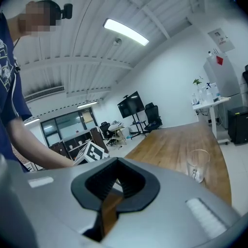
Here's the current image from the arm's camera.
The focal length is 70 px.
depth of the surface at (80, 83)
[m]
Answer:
2.46
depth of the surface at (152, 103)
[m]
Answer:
2.49
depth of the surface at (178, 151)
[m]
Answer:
0.37
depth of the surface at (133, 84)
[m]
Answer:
2.79
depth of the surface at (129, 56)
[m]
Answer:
2.02
